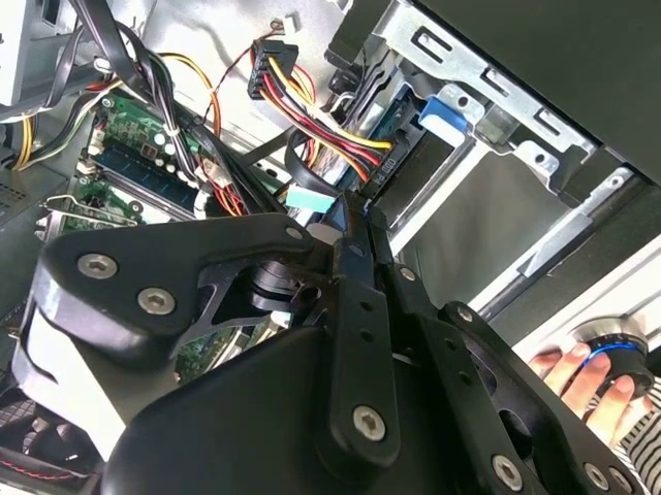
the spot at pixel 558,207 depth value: 178 mm
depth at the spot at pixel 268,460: 59 mm
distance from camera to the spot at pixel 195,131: 248 mm
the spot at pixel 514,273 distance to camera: 162 mm
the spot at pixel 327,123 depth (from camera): 154 mm
